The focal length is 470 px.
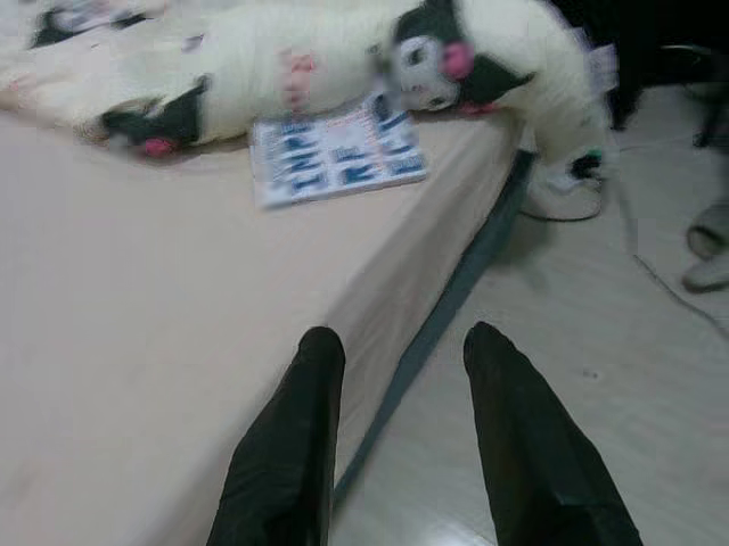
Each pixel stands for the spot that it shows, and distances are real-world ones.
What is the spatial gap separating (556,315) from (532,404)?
38.22 inches

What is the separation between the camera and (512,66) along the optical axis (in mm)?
539

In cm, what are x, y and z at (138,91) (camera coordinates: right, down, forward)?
(-27.3, -21.3, 55.1)

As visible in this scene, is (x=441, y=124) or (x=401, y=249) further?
(x=441, y=124)

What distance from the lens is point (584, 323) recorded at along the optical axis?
955 mm

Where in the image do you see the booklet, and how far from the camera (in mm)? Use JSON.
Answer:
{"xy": [334, 150], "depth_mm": 542}

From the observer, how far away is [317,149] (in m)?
0.545

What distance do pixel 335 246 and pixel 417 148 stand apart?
0.172 metres

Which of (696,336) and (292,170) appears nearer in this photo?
(292,170)

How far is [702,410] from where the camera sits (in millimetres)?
835

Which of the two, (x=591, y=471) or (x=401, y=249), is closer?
(x=591, y=471)

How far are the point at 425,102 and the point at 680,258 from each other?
30.22 inches

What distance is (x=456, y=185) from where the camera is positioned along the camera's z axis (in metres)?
0.561

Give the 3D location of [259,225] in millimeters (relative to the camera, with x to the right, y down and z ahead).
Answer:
(-113, -47, 484)

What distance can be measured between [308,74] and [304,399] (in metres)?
0.568

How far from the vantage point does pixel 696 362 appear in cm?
88.8

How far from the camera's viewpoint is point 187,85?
0.552 meters

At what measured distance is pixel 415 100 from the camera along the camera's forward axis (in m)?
0.579
